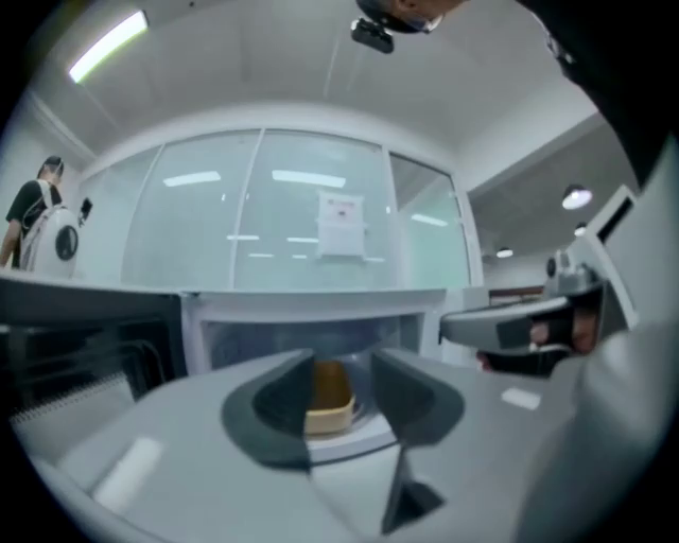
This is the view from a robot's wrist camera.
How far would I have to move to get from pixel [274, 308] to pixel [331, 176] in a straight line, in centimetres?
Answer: Roughly 121.4 centimetres.
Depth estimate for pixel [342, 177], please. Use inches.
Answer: Estimated at 44.1 inches.
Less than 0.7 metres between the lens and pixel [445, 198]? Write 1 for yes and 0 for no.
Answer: 0
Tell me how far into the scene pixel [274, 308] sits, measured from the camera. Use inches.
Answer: I'd say 6.1 inches.
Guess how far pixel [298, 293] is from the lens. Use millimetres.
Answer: It's roughly 160 millimetres from the lens.
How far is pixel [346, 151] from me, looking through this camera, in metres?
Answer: Pixel [346, 151] sits about 1.171 metres away.
